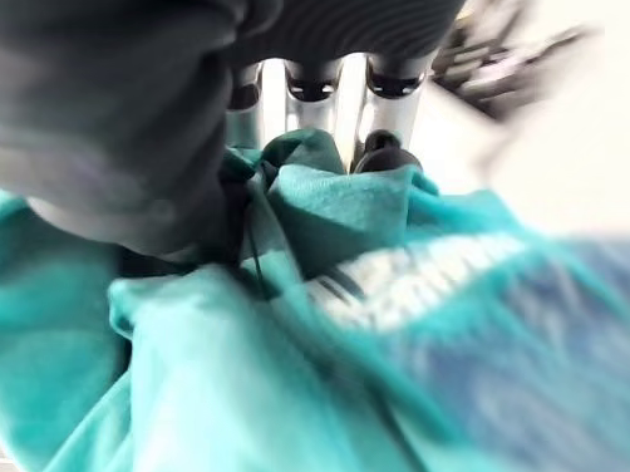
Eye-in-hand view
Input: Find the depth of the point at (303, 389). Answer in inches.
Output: 2.8 inches
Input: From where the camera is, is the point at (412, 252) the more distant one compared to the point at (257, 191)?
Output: yes
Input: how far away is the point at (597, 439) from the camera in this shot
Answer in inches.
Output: 4.3 inches
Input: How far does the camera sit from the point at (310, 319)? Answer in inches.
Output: 3.4 inches
